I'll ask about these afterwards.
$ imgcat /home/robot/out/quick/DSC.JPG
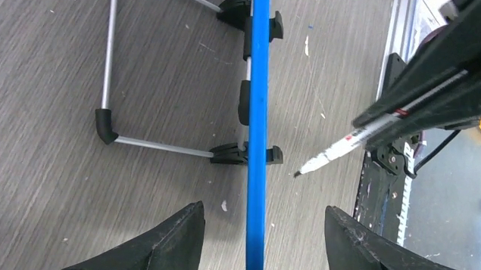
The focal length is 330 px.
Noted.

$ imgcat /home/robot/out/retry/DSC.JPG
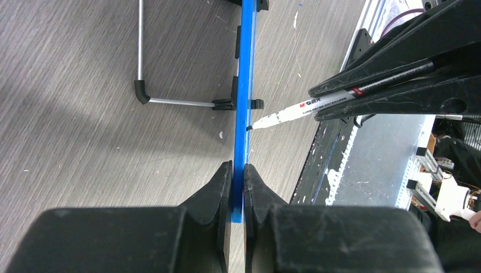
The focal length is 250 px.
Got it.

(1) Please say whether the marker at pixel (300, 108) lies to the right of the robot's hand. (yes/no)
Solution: Yes.
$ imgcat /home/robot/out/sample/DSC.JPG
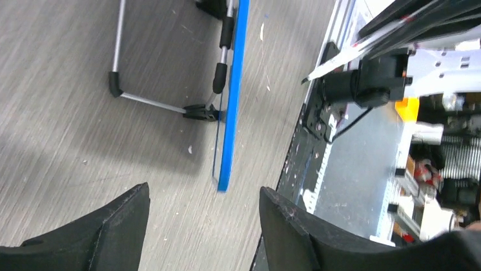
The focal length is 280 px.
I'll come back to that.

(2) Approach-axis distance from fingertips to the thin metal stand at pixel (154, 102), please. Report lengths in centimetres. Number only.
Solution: 17.4
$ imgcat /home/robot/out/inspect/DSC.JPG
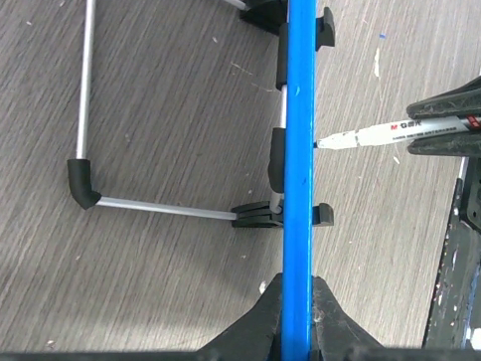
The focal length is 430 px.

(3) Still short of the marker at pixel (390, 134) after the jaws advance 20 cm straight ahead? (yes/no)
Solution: No.
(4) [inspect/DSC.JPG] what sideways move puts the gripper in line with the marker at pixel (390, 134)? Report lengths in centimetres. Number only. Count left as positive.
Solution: -4.5
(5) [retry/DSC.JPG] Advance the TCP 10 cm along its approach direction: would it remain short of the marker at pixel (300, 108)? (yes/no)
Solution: No.
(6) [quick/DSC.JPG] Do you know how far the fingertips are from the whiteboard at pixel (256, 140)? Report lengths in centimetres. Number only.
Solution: 5.1
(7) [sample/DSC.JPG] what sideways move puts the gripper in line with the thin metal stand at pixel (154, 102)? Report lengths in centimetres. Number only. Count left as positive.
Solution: 6.0
